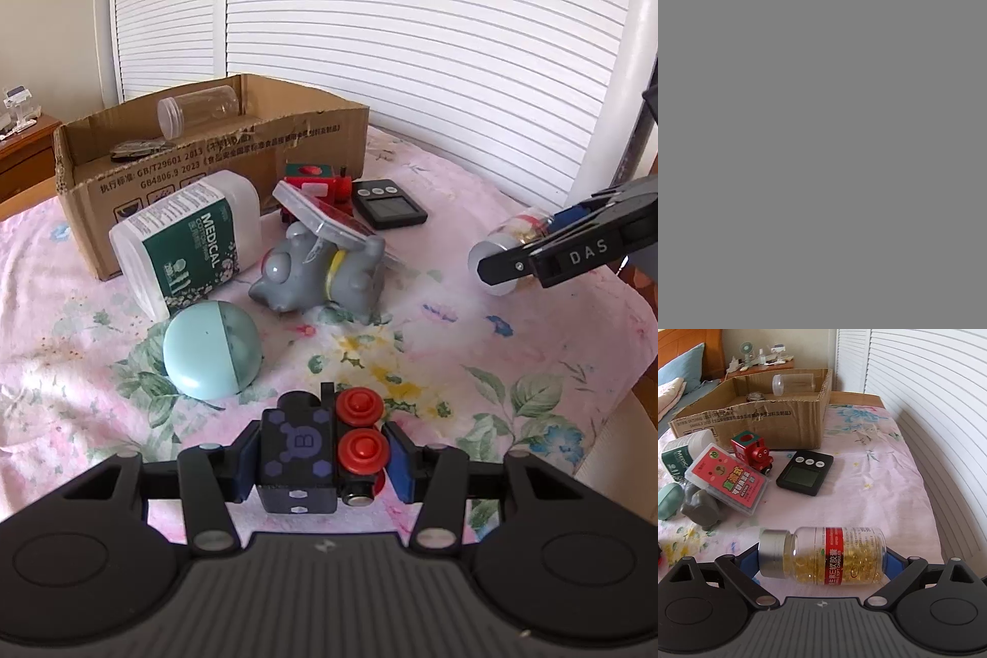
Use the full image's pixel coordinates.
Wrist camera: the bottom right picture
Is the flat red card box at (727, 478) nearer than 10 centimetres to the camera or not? no
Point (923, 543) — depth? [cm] Point (923, 543) sits about 16.9 centimetres away.
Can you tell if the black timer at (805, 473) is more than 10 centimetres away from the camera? yes
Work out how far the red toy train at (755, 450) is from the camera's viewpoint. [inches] About 8.0 inches from the camera.
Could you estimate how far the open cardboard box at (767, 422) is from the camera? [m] Roughly 0.228 metres from the viewpoint.
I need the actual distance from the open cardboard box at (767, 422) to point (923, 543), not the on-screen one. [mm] About 233 millimetres.
